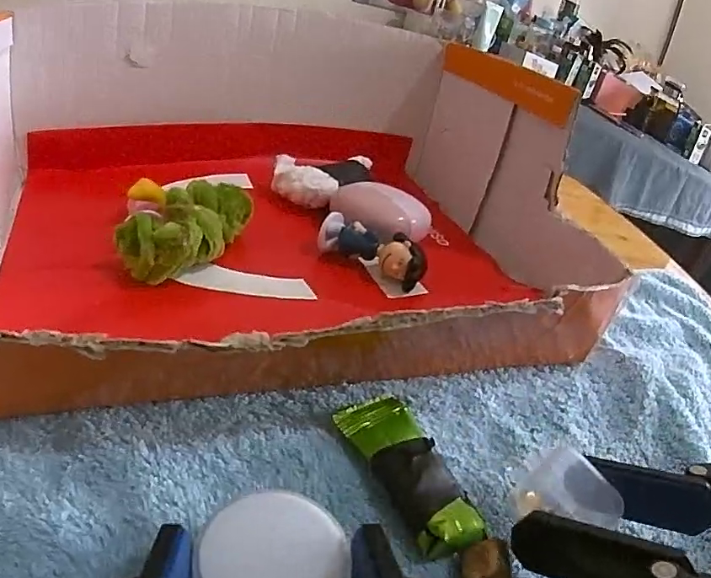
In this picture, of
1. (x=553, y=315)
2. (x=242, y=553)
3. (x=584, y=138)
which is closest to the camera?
(x=242, y=553)

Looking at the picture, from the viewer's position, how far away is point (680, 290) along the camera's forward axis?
382 millimetres

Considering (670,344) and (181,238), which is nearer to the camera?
(181,238)

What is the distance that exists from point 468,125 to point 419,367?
0.195 m

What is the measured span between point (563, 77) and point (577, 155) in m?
0.499

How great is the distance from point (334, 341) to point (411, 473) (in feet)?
0.149

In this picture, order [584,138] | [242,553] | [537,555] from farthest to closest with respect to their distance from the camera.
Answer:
1. [584,138]
2. [537,555]
3. [242,553]

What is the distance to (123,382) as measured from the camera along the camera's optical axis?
0.133 meters

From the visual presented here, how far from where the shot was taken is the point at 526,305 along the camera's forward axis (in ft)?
0.521

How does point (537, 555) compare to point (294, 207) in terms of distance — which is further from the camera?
point (294, 207)

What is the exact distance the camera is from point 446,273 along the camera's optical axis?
10.29 inches

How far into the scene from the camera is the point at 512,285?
0.872 ft

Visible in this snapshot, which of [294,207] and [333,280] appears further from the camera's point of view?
[294,207]

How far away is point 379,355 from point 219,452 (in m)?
0.060

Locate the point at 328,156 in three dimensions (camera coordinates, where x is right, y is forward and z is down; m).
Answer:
(-0.016, 0.347, -0.091)

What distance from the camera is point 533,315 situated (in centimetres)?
17.3

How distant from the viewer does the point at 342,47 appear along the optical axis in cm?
31.1

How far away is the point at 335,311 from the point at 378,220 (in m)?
0.069

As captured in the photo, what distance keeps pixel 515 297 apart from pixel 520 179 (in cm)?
7.6

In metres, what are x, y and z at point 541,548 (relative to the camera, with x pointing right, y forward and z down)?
(0.054, 0.123, 0.067)

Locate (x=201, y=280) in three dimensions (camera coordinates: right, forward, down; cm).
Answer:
(-6.3, 20.9, -0.4)

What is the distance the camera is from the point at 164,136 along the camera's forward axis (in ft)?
0.969

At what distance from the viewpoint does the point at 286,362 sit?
15.2 cm
